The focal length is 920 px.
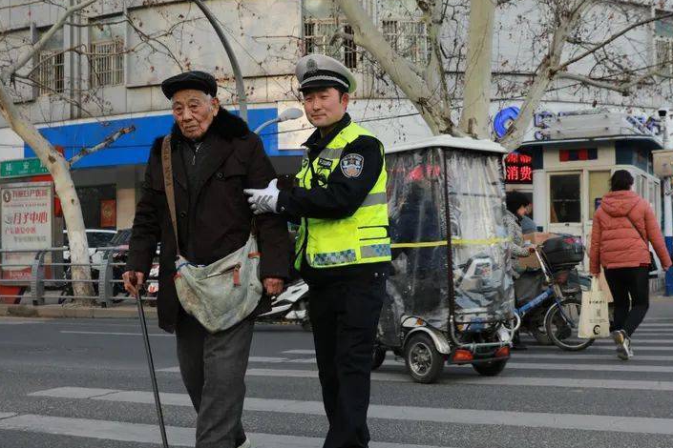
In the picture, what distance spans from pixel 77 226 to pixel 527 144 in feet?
33.2

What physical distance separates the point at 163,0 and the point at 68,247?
34.5ft

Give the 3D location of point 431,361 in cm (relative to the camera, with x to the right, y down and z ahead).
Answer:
(79, 115, 770)

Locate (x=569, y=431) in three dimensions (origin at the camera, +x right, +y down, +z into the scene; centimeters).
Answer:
(141, 125, 557)

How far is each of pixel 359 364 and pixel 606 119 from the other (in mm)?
16879

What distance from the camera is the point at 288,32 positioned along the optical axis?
2570 cm

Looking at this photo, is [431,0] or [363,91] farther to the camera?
[363,91]

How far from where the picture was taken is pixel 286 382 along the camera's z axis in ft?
25.8

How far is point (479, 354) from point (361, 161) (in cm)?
393

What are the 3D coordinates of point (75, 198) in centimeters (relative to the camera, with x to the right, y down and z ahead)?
(-551, -53, 1952)

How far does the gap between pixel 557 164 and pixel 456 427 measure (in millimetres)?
15866

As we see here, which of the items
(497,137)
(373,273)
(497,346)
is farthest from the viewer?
(497,137)

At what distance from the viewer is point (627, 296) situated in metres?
9.62

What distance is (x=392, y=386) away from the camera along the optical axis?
25.1ft

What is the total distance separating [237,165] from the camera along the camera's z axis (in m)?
4.43

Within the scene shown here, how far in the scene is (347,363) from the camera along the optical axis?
14.2 feet

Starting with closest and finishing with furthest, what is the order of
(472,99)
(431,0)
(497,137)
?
1. (472,99)
2. (431,0)
3. (497,137)

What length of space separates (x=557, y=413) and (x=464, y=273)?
2004 mm

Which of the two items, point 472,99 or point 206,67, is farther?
point 206,67

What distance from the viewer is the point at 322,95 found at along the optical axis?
4.48 meters

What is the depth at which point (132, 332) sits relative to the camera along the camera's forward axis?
13.5m

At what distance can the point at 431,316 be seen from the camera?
7.91 meters

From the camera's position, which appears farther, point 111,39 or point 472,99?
point 111,39
